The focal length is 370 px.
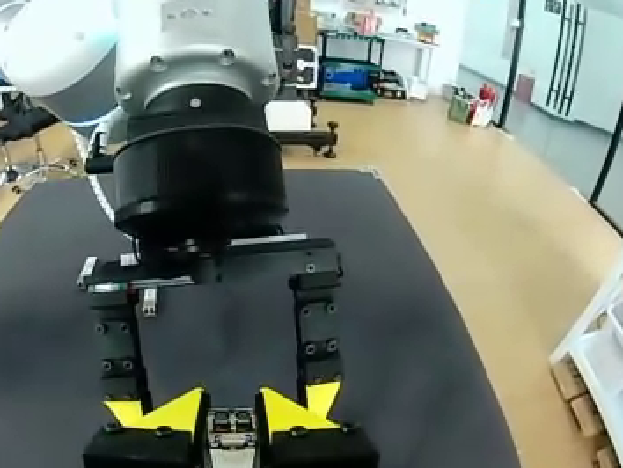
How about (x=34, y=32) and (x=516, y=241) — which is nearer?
(x=34, y=32)

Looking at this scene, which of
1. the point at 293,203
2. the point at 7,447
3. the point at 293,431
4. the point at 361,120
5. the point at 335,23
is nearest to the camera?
the point at 293,431

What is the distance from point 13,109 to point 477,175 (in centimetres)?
311.8

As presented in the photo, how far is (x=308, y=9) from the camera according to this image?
2.872 meters

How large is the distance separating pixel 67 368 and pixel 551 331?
176.2 centimetres

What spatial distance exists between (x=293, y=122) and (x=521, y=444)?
216.6 centimetres

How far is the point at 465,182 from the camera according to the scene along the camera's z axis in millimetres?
2413

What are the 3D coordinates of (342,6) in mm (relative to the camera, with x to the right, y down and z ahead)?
(424, -2410, 3413)

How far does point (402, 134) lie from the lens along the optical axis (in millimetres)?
2975

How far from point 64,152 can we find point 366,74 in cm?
292.5

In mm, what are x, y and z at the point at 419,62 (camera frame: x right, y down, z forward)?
(1346, -2021, 3960)

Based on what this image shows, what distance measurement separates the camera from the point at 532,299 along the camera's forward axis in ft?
5.060

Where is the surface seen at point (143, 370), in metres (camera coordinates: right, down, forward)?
(-0.091, 0.075, 0.179)

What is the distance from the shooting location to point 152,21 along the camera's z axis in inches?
6.15

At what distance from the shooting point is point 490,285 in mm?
1591

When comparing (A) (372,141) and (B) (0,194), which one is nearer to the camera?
(B) (0,194)

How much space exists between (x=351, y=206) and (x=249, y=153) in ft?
1.561

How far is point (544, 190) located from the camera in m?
2.537

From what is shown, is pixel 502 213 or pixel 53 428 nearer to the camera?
pixel 53 428

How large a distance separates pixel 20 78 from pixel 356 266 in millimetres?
421

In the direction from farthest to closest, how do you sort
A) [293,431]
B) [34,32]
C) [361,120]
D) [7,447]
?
[361,120] → [7,447] → [34,32] → [293,431]

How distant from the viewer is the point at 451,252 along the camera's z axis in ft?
5.775

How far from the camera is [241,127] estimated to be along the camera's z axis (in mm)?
125
